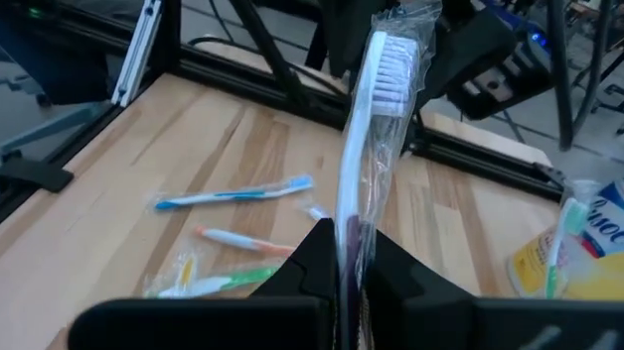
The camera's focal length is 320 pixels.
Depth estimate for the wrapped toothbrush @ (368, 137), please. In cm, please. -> 9.1
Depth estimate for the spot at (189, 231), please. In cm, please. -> 33.0
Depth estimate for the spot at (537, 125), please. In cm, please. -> 314.2
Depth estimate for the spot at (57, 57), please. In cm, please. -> 90.7
